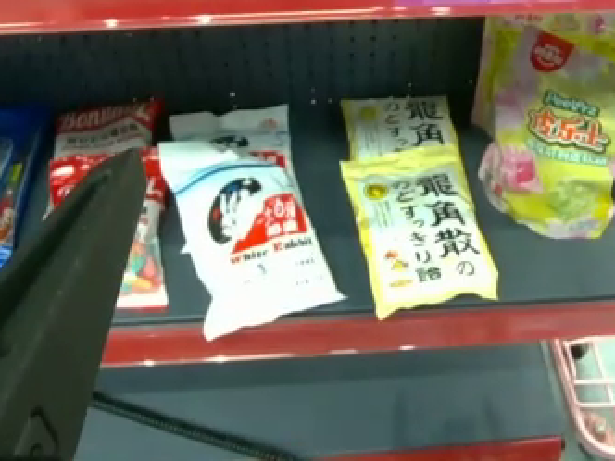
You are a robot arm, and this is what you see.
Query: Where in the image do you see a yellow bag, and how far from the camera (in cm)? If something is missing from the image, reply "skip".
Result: x=423, y=210, 62 cm
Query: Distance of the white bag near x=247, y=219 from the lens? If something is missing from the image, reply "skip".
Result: Approx. 58 cm.
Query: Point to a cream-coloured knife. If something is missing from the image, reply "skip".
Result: skip
